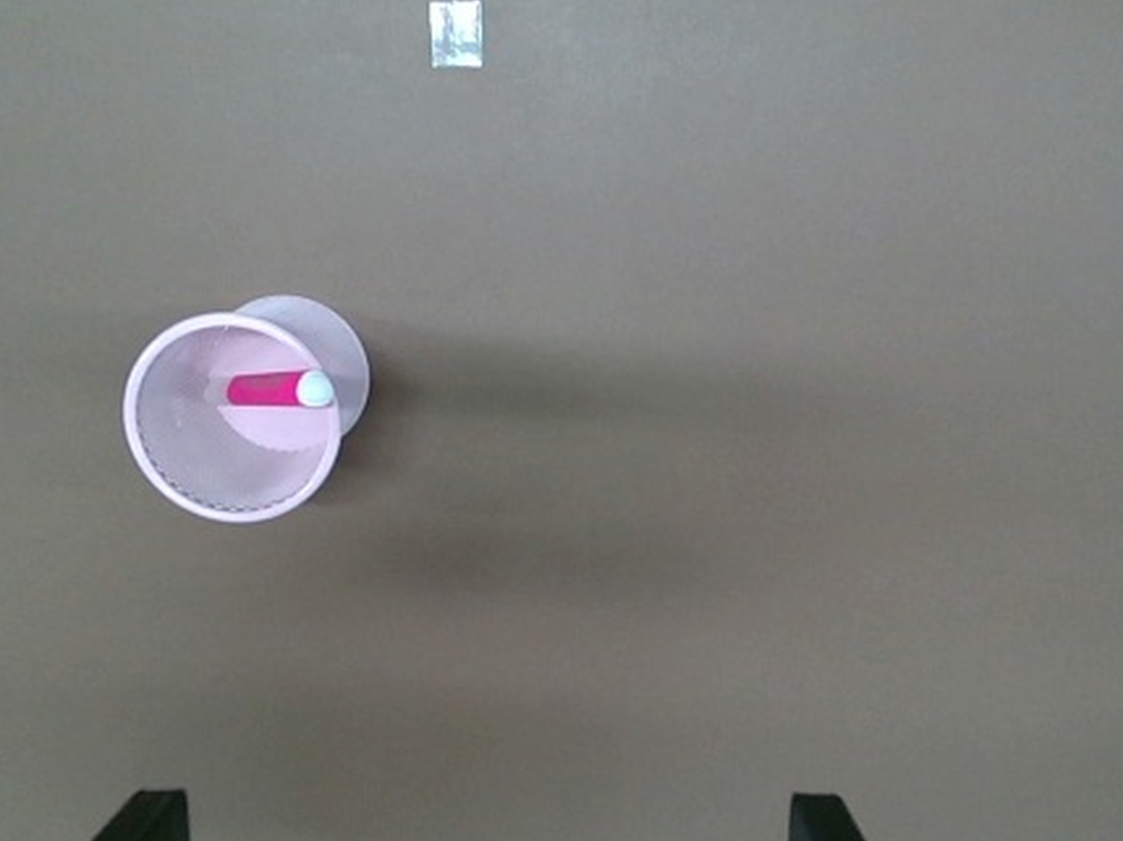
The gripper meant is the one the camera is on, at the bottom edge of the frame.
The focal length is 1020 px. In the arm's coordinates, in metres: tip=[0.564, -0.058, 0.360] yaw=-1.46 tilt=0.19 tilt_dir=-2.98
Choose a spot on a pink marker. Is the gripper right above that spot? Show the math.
Pink marker: pixel (307, 389)
Going straight down, the gripper lands at: (528, 353)
Offset right in the picture ≈ -0.090 m
Offset up in the picture ≈ 0.007 m, ignoring height (the point only appears below the landing spot because of the viewpoint)
Picture right, in the arm's axes = (cos(yaw), sin(yaw)) = (cos(-1.46), sin(-1.46)) = (0.111, -0.994)
Picture up, in the arm's axes = (-sin(yaw), cos(yaw)) = (0.994, 0.111)
Move = offset right × picture right + offset up × picture up = -0.090 × (0.111, -0.994) + 0.007 × (0.994, 0.111) = (-0.003, 0.090) m
New position = tip + move = (0.564, -0.058) + (-0.003, 0.090) = (0.561, 0.032) m
Distance to move = √((-0.003)² + 0.090²) = 0.090 m
Lined up (within 0.02 m)? 0.090 ≥ 0.02, so no
